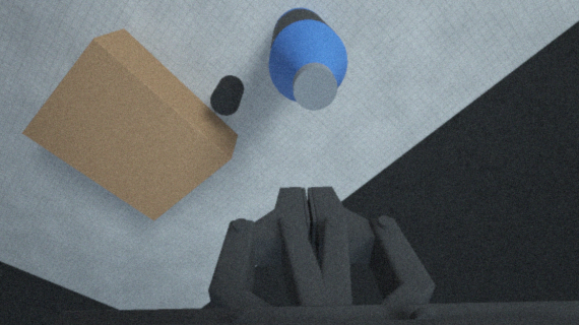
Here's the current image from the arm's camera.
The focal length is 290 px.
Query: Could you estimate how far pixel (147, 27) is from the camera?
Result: About 35.8 centimeters.
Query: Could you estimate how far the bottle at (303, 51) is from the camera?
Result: About 21.5 centimeters.
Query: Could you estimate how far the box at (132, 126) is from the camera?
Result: About 35.4 centimeters.
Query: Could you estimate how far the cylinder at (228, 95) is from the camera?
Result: About 35.2 centimeters.
